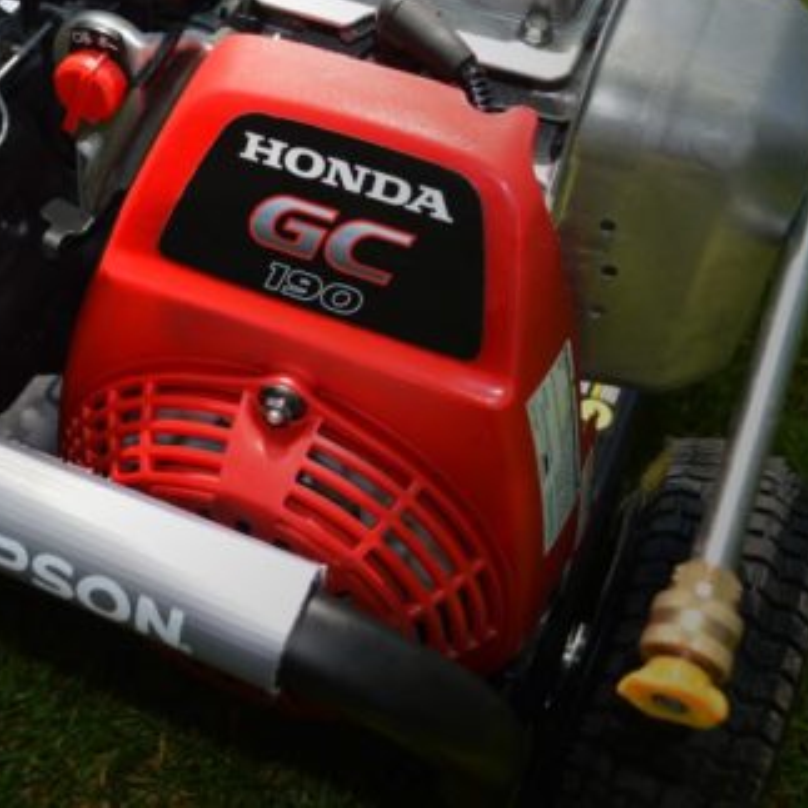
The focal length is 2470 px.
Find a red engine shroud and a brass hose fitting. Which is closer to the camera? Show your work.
Red engine shroud: pixel (363, 381), depth: about 105.8 cm
Brass hose fitting: pixel (689, 649), depth: about 91.6 cm
Comparison: 91.6 < 105.8
Closer to the camera: brass hose fitting
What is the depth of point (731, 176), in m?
1.032
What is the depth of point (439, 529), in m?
1.072
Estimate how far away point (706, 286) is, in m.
1.082
